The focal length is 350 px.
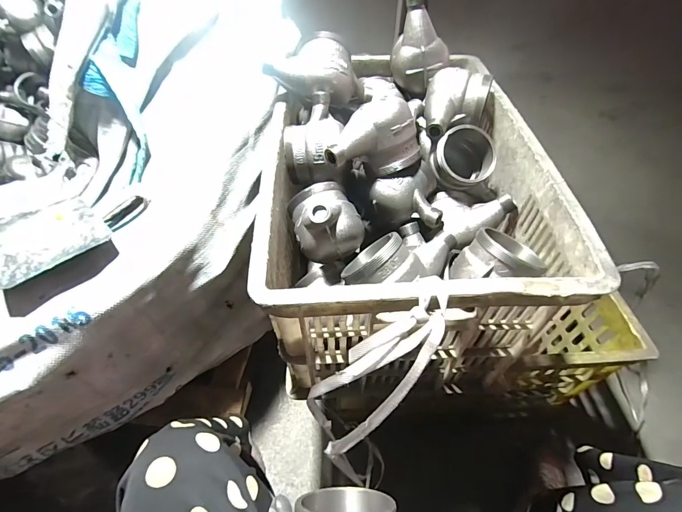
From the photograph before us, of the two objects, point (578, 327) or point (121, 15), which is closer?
point (121, 15)

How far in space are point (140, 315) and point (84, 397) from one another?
0.489 feet

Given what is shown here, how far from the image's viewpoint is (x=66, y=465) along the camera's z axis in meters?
0.582

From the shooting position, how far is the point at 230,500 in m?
0.333

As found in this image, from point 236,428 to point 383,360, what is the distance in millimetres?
393

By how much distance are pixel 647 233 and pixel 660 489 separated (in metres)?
1.143

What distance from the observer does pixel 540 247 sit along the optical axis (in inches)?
16.05

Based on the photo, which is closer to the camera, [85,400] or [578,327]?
[85,400]

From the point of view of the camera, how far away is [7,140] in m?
0.813

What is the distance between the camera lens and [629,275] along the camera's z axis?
0.741m

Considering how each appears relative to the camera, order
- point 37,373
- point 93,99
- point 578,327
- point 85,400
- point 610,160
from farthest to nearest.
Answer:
1. point 610,160
2. point 578,327
3. point 93,99
4. point 85,400
5. point 37,373

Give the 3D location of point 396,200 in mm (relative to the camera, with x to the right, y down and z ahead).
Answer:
(70, -71, 452)

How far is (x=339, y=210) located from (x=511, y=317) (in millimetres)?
215

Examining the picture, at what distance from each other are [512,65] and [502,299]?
2381mm

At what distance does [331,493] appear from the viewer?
0.961 ft

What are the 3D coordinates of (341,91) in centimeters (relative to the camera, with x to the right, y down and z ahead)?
(0.0, -22.5, 48.4)

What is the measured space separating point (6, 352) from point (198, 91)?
0.460 m

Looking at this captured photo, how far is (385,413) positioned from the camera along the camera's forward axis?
0.276 m

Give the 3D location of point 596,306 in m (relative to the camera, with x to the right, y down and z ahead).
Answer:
(0.469, 0.092, 0.651)

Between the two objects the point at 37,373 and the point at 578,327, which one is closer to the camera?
the point at 37,373

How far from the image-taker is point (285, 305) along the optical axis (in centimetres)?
29.5

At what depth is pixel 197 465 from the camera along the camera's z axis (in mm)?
338

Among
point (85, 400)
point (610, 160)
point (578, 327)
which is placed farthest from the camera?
point (610, 160)
